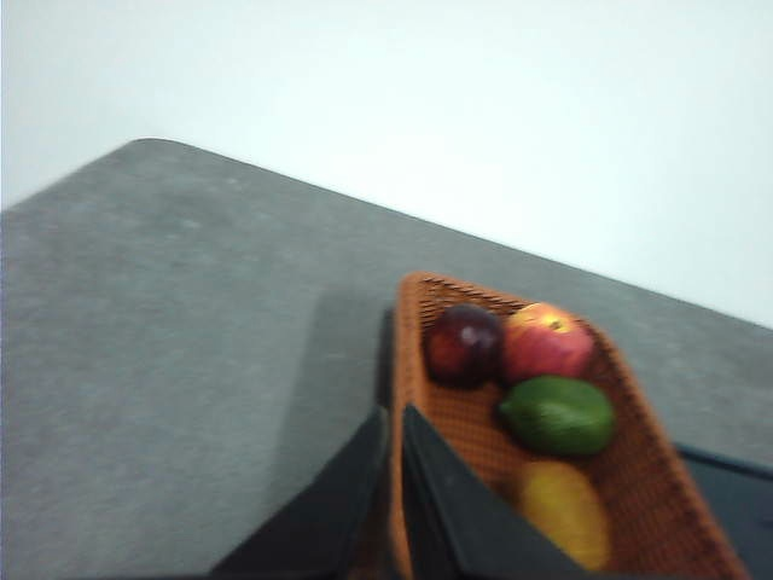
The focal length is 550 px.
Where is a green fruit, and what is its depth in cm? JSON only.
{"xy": [559, 415], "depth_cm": 37.5}
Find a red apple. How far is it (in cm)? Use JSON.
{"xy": [546, 342], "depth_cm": 41.6}
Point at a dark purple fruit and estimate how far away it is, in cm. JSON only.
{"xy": [461, 346], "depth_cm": 40.6}
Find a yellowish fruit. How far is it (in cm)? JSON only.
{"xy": [562, 514], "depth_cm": 29.6}
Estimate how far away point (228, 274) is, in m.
0.48
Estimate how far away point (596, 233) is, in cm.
77.0
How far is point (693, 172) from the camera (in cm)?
72.4
